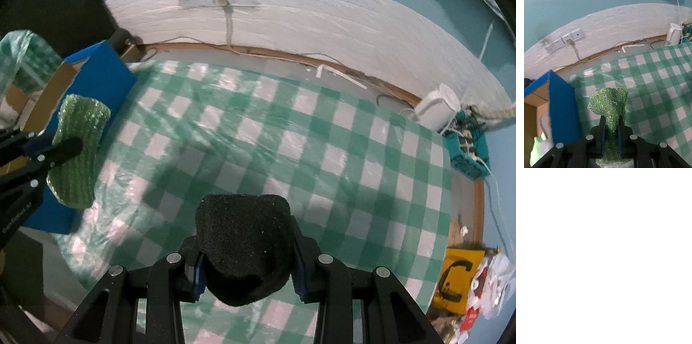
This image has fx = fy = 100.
Of point [677, 127] and point [574, 23], the one with the larger depth is point [574, 23].
Comparing the sparkly green knitted scouring cloth at [609, 100] and the open blue-sided cardboard box at [560, 103], the more distant object is the open blue-sided cardboard box.
The distance between the camera and point [613, 84] comes out to 11 in.
Between point [610, 66] and point [677, 124], the one lying at greater depth is point [610, 66].
